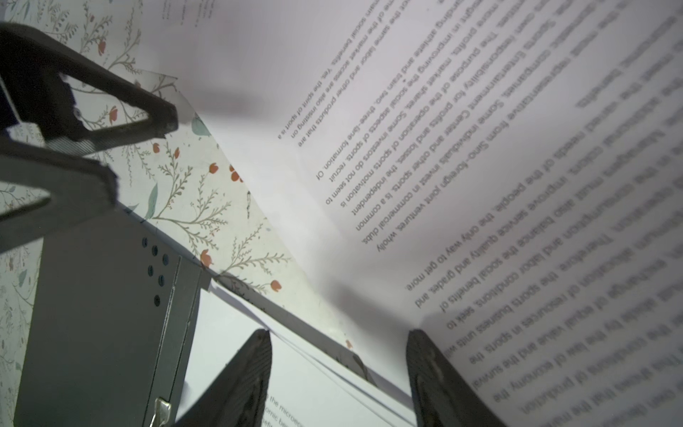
the surface at 234,188 depth from viewpoint: 145 mm
the surface at 526,325 depth from viewpoint: 83 mm
the surface at 525,157 depth (from camera): 85 mm
